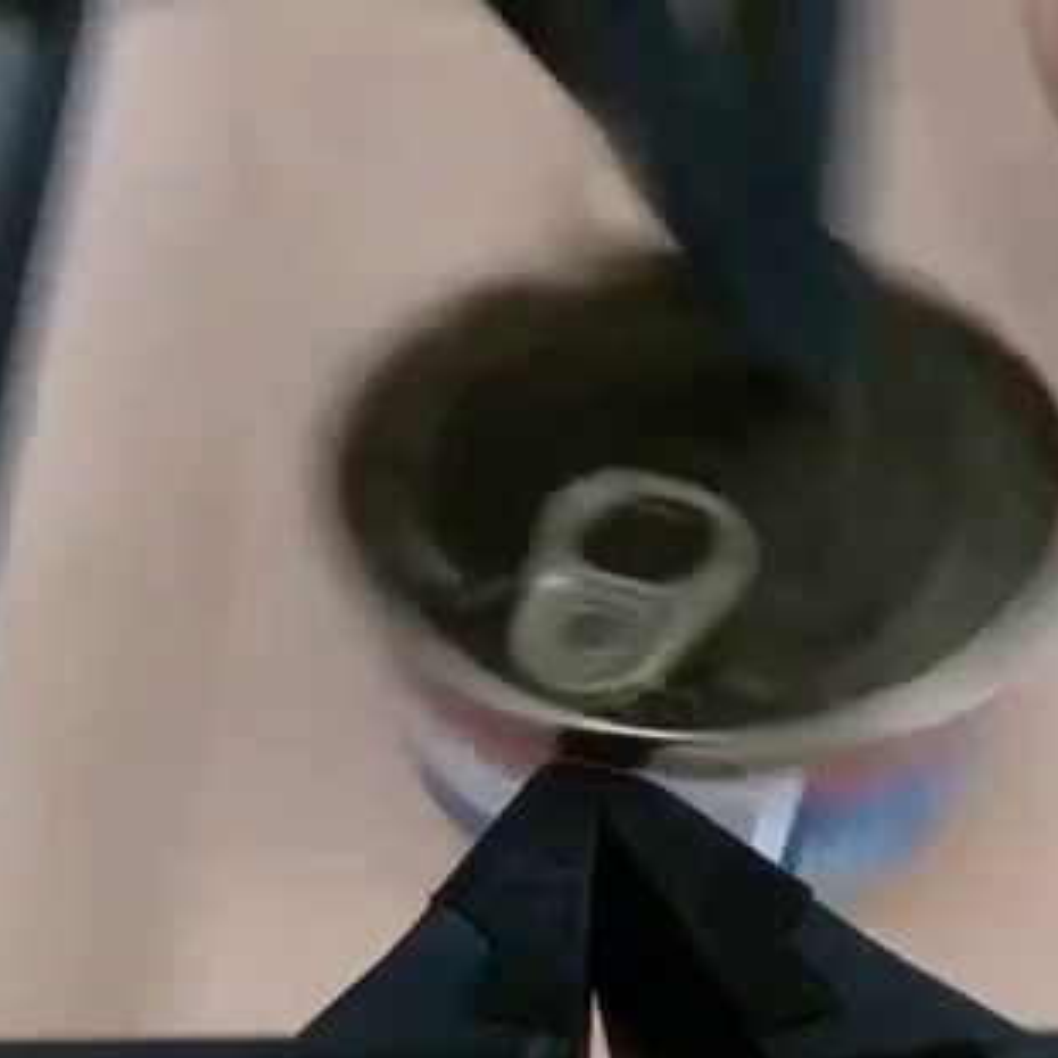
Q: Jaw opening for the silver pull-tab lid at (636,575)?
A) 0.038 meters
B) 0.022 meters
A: B
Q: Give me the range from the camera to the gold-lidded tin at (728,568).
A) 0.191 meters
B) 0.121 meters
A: B
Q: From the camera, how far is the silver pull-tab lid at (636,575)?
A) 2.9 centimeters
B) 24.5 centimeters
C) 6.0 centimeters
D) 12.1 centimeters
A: D
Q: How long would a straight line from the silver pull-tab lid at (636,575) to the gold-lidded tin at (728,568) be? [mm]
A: 10 millimeters.
